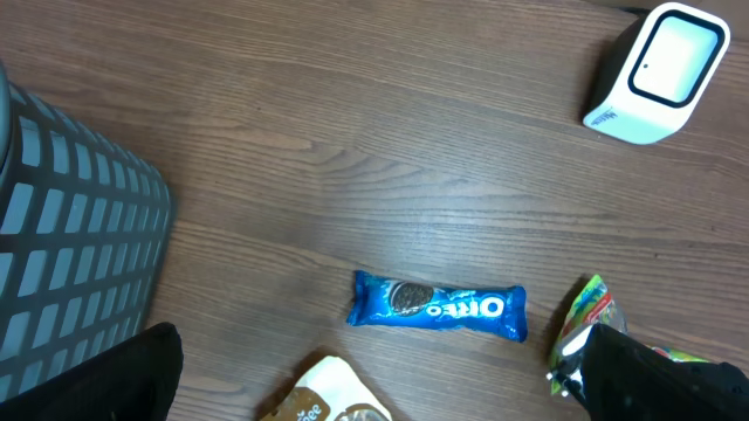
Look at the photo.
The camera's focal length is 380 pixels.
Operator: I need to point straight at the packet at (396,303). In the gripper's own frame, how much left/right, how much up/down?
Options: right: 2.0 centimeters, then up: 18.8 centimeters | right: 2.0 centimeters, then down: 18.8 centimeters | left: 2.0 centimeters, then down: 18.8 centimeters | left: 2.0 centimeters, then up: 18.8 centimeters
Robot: right: 2.0 centimeters, then down: 18.8 centimeters
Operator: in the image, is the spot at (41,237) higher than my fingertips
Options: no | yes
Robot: yes
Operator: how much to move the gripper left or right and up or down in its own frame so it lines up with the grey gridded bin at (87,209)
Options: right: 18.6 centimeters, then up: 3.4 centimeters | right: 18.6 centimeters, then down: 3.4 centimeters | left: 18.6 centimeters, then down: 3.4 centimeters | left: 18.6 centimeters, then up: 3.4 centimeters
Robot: left: 18.6 centimeters, then down: 3.4 centimeters
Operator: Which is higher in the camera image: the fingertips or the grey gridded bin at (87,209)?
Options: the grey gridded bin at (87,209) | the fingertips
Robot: the grey gridded bin at (87,209)
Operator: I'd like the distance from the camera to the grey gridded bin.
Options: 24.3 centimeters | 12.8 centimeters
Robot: 24.3 centimeters
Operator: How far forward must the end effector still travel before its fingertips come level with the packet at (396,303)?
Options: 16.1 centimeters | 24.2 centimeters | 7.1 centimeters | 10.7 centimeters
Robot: 24.2 centimeters
